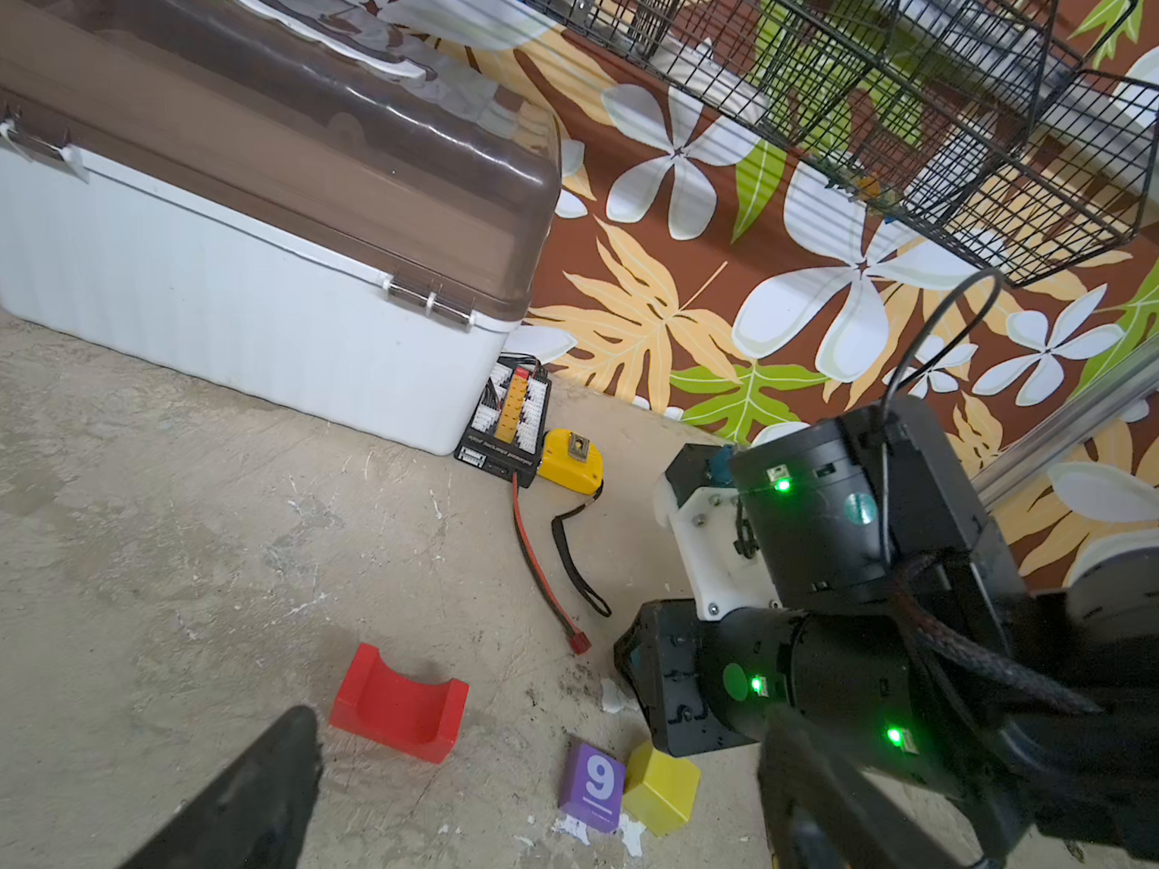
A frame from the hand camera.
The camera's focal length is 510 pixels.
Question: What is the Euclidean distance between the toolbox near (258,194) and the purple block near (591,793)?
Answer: I get 35.0 centimeters.

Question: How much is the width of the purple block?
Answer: About 3.4 centimeters across.

